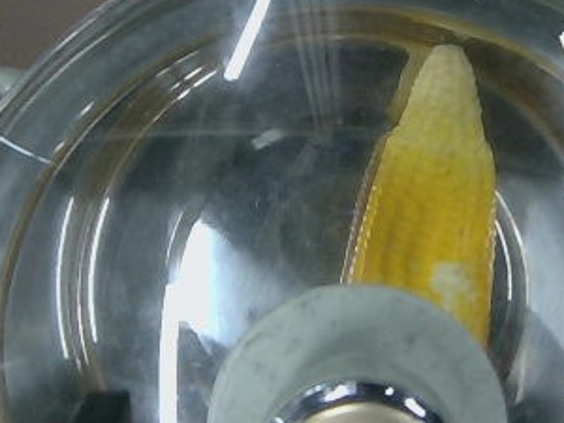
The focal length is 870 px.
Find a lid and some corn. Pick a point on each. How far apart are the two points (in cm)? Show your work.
Lid: pixel (196, 164), depth: about 31.3 cm
Corn: pixel (425, 224), depth: about 27.7 cm
Difference across the image: about 7.9 cm
Depth difference = 31.3 - 27.7 = 3.6 cm
Distance = sqrt(difference across the image^2 + depth difference^2) = sqrt(7.9^2 + 3.6^2) = 8.7 cm
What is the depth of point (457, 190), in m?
0.28
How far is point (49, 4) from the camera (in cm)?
36.6
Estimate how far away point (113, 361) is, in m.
0.31
